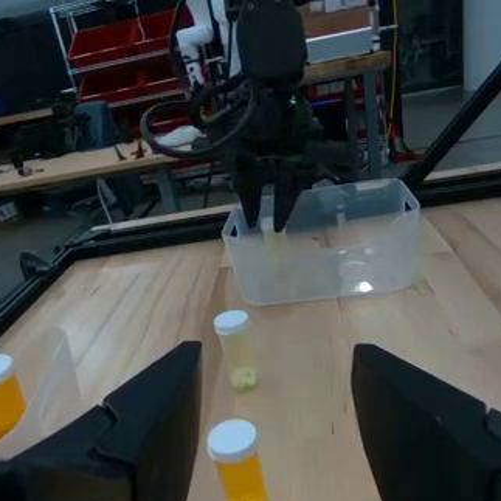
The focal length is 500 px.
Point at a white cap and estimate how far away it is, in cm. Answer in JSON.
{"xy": [231, 441], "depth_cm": 26.2}
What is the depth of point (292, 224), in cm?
57.2
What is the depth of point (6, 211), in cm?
432.1
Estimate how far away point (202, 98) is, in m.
0.475
